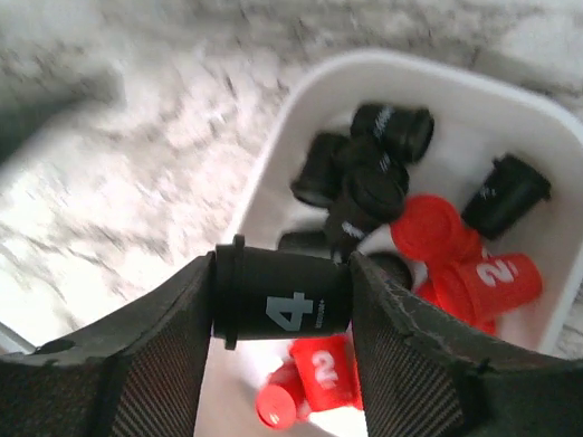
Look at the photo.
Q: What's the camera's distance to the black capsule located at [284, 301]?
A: about 131 mm
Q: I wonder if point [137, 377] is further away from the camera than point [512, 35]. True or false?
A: false
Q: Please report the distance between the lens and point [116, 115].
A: about 338 mm
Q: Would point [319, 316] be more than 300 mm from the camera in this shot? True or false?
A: false
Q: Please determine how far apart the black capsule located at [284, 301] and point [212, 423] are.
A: about 174 mm
